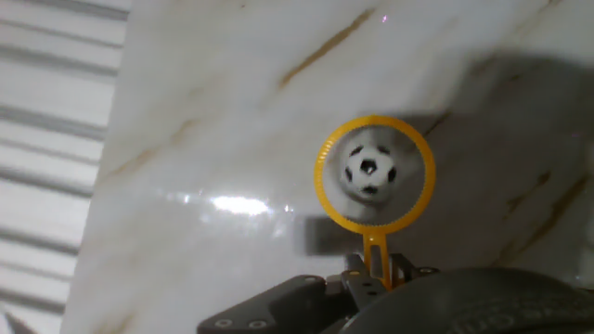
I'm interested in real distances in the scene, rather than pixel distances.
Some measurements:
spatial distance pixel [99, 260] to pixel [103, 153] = 3.0 inches.
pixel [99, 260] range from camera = 12.0 inches.
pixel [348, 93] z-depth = 12.0 inches.
